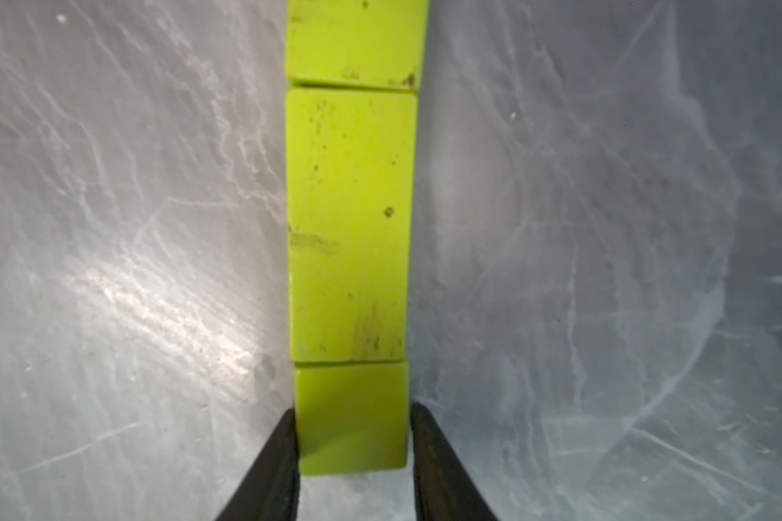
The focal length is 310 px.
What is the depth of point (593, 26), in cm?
8.4
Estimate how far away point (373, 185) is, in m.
0.07
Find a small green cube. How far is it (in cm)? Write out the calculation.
Pixel: (352, 390)
Edges: (296, 420), (408, 417)
Span in pixels = √((408 - 296)² + (420 - 417)²) = 112 px
True span ≈ 3.0 cm
Depth = focal length · true span / span in pixels = 310 · 3.0 / 112 = 8.3 cm
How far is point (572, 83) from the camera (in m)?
0.09
